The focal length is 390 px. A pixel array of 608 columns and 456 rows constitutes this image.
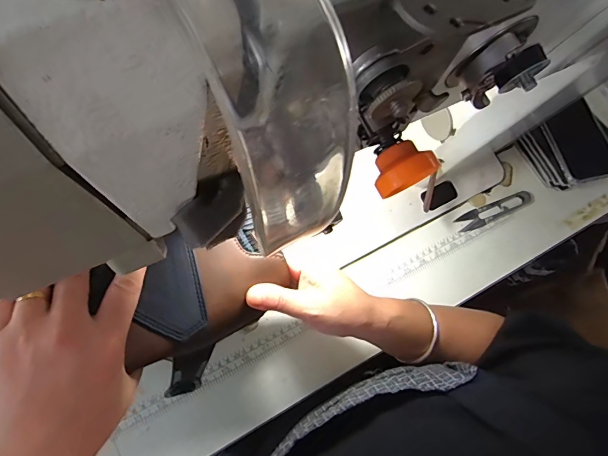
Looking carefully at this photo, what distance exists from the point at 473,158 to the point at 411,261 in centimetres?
18.3

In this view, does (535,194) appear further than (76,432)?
Yes

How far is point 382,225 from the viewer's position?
0.52m

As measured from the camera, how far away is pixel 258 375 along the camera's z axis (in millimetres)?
442

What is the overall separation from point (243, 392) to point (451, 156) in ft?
1.17

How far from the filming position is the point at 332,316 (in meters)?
0.32

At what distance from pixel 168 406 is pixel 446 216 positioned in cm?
41.8

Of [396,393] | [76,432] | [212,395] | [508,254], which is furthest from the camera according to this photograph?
[508,254]

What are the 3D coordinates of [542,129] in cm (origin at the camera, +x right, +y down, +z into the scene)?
(33.6, -13.9, 54.5)

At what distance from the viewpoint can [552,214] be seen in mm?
539

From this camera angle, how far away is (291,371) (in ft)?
1.45

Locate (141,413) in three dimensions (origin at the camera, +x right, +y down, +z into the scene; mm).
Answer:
(-177, 202, 419)

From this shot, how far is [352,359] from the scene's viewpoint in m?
0.46

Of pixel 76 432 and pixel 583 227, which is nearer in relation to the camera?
pixel 76 432

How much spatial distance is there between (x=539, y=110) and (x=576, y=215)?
6.15 inches

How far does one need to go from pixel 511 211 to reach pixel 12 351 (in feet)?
1.84

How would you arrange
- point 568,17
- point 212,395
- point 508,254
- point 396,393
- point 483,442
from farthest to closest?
1. point 508,254
2. point 212,395
3. point 396,393
4. point 483,442
5. point 568,17

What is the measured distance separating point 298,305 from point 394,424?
0.382 feet

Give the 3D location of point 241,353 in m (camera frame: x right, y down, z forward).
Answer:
(-0.072, 0.146, 0.449)

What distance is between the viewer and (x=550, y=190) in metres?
0.55

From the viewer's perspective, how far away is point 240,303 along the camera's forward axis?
0.30 metres

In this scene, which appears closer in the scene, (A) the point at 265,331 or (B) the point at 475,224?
(A) the point at 265,331

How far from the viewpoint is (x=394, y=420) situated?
29.9 centimetres
